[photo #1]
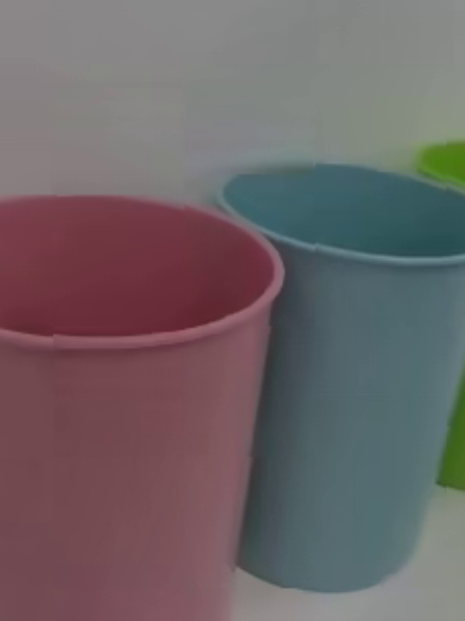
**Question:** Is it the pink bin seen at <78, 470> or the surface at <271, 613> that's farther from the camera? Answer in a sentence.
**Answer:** In this photo, of the pink bin seen at <78, 470> and the surface at <271, 613>, the more distant one is the surface at <271, 613>.

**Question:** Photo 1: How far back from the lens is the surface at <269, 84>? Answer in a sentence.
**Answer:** The z-distance from the camera to the surface at <269, 84> is 49.4 cm.

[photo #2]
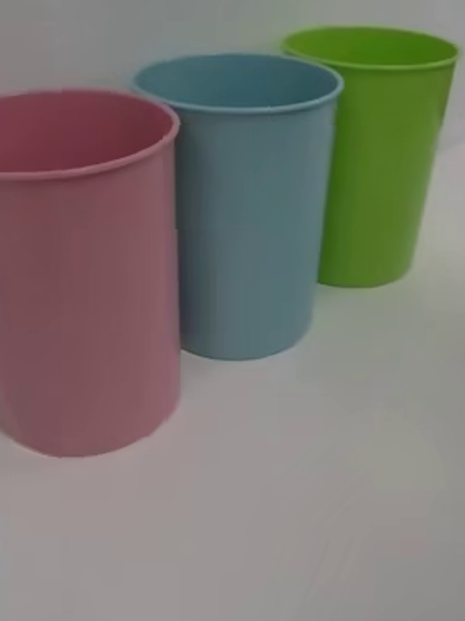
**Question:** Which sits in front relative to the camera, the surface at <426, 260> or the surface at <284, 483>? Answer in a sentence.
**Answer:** The surface at <426, 260> and the surface at <284, 483> differ in depth, and the closer of them is the surface at <284, 483>.

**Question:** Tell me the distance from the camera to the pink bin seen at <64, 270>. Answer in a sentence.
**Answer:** Along the camera's viewing axis, the pink bin seen at <64, 270> is 38.3 cm out.

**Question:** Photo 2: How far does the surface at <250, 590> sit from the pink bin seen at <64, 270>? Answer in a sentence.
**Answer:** The segment joining the pink bin seen at <64, 270> and the surface at <250, 590> has a length of 22.4 cm.

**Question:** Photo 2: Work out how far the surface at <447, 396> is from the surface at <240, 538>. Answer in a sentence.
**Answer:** The straight-line distance between the surface at <447, 396> and the surface at <240, 538> is 22.2 cm.

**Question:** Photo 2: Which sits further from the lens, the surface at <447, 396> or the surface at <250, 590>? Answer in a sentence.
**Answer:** As for the surface at <250, 590> and the surface at <447, 396>, the farther away is the surface at <447, 396>.

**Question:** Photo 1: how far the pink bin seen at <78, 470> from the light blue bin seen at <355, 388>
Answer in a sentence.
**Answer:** A straight line from the pink bin seen at <78, 470> to the light blue bin seen at <355, 388> would be 16.0 cm long.

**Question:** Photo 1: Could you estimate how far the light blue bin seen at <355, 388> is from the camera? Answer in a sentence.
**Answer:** From the lens, the light blue bin seen at <355, 388> is about 41.6 cm away.

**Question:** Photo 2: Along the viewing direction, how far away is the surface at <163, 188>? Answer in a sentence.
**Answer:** The surface at <163, 188> appears at a camera distance of 40.6 cm.

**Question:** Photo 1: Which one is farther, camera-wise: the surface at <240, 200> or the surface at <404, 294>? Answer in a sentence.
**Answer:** For the surface at <240, 200> versus the surface at <404, 294>, the deeper object is the surface at <240, 200>.

